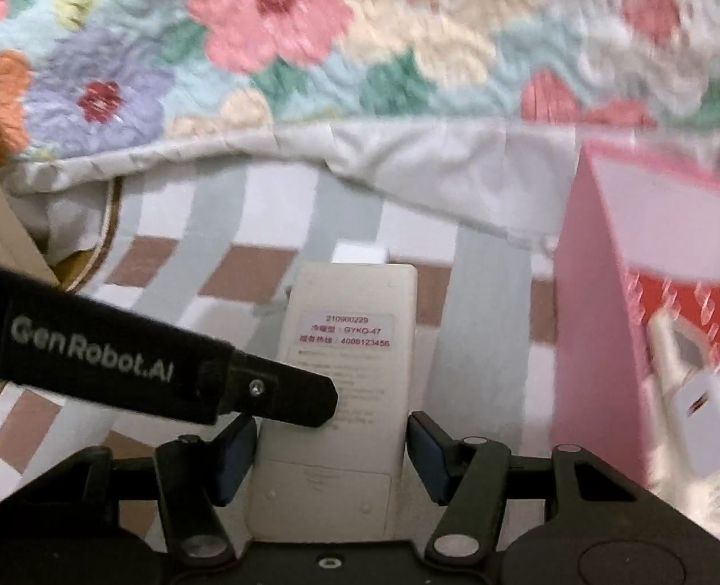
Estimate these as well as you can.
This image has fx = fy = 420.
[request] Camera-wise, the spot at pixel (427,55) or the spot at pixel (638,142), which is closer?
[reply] the spot at pixel (638,142)
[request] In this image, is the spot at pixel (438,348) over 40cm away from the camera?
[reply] no
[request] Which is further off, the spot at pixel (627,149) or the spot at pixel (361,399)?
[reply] the spot at pixel (627,149)
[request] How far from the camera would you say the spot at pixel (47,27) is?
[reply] around 27.4cm
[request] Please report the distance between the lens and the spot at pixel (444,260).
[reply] around 34.8cm
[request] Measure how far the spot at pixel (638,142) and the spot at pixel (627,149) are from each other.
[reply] around 2.2cm
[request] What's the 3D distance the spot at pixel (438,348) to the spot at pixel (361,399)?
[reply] around 15.5cm
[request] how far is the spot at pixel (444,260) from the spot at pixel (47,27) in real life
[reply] around 44.6cm
